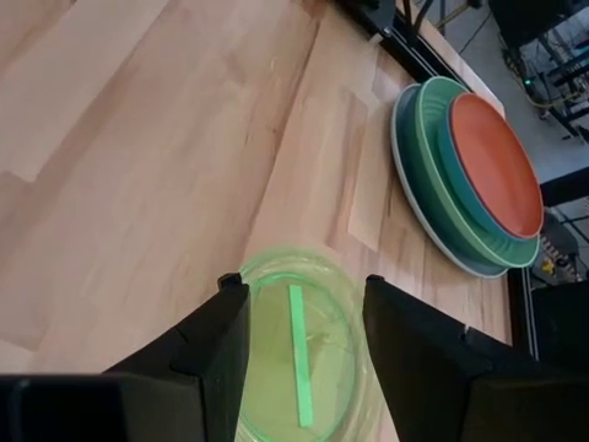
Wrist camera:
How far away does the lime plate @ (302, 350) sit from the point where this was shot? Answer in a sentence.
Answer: The depth is 29.4 cm.
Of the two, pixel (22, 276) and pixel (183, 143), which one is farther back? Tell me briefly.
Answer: Probably pixel (183, 143).
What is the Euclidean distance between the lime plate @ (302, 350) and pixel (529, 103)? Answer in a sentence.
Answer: It's about 444.6 cm.
